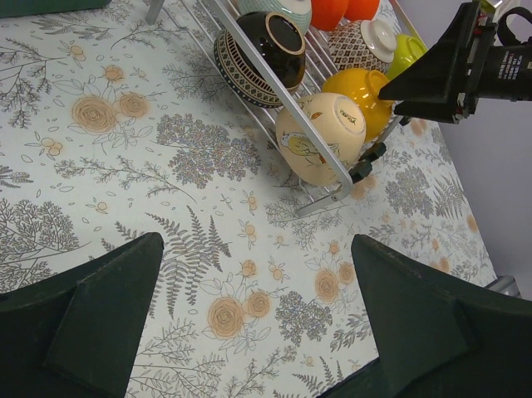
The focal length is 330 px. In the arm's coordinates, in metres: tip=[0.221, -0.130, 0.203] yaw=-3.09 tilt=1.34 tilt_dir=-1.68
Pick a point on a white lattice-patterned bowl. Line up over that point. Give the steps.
White lattice-patterned bowl: at (357, 43)
Going straight down, the gripper lands at: (140, 289)
Gap right in the image ≈ 0.229 m
Gap up in the image ≈ 0.360 m
Image right, in the arm's axes = (cos(yaw), sin(yaw)) = (cos(-3.09), sin(-3.09)) = (-0.999, -0.052)
Image up, in the arm's axes = (-sin(yaw), cos(yaw)) = (0.052, -0.999)
Move = gap right × image right + gap up × image up = 0.229 × (-0.999, -0.052) + 0.360 × (0.052, -0.999) = (-0.210, -0.372) m
New position = tip + move = (0.221, -0.130) + (-0.210, -0.372) = (0.011, -0.502) m
Distance to move = √((-0.210)² + (-0.372)²) = 0.427 m
Lined up already (within 0.02 m)? 0.427 ≥ 0.02, so no
